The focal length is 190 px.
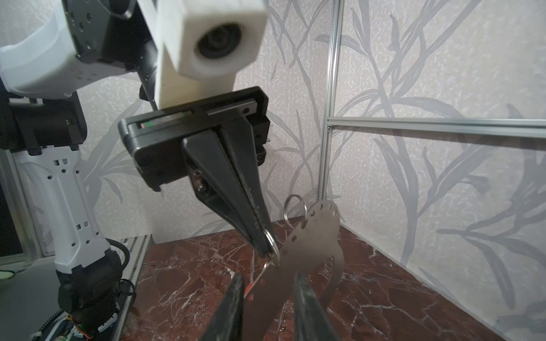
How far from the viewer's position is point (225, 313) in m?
0.068

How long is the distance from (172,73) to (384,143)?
68.5 cm

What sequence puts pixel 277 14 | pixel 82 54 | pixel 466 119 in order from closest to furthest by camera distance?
pixel 82 54
pixel 466 119
pixel 277 14

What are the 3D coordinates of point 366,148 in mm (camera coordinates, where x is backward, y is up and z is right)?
(-691, 79, 361)

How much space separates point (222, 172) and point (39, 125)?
1.178ft

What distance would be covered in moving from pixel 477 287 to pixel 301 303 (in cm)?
63.4

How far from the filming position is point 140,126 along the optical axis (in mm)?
115

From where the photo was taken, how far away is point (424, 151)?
20.55 inches

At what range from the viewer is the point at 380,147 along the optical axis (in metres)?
0.639

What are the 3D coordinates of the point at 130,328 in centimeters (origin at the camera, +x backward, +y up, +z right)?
(-39.0, -29.7, -27.6)

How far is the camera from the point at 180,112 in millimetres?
124

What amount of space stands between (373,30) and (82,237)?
0.910 m

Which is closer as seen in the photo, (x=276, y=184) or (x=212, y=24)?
(x=212, y=24)

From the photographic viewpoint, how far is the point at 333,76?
789 mm

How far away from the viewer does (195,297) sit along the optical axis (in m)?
0.460

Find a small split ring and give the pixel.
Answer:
(272, 240)

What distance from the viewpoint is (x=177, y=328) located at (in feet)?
1.282

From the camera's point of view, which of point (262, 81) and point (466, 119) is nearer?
point (466, 119)
